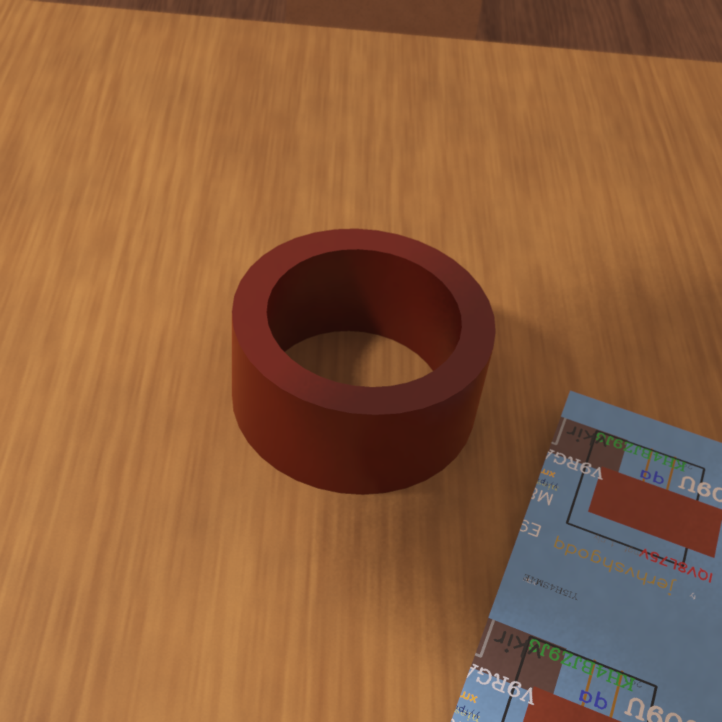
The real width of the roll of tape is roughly 3.9 inches.
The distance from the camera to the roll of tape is 15.0 inches.
